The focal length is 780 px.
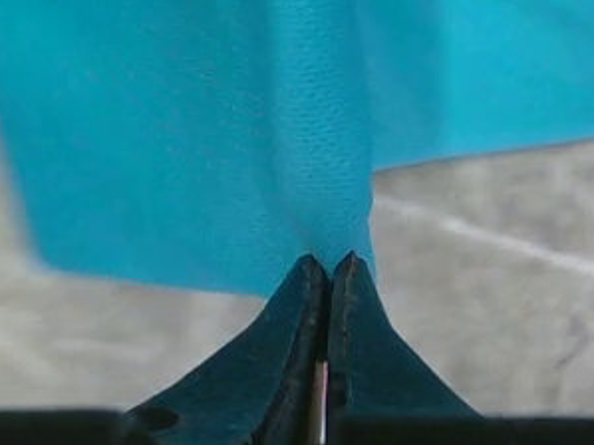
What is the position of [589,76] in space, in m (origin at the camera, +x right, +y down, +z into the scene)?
(0.094, -0.047, 0.243)

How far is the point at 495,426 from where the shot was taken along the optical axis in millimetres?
34

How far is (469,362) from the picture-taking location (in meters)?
0.28

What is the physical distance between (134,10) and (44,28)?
0.03 m

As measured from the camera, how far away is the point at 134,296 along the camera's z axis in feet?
0.88

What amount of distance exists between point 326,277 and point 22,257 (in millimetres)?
159

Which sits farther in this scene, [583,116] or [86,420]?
[583,116]

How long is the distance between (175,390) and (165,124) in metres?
0.16

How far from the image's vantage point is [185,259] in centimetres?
25.7

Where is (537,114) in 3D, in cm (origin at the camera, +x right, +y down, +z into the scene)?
(7.8, -3.5, 24.7)

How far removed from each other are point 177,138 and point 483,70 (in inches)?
3.83

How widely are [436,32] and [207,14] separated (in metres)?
0.07

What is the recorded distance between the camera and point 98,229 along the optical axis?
0.26 metres

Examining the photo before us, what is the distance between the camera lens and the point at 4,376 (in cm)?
27.8

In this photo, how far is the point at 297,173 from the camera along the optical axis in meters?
0.14

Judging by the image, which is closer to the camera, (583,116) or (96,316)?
(583,116)

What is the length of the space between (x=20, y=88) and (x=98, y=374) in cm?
10.1

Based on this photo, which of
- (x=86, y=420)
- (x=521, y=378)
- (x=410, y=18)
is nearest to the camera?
(x=86, y=420)

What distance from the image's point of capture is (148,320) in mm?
272

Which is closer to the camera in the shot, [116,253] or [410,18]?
[410,18]

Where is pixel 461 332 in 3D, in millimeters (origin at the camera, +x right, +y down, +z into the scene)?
(59, 39, 277)

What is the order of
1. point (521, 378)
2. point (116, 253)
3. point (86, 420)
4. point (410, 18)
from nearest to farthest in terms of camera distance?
1. point (86, 420)
2. point (410, 18)
3. point (116, 253)
4. point (521, 378)

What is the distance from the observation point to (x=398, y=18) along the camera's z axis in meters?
0.23
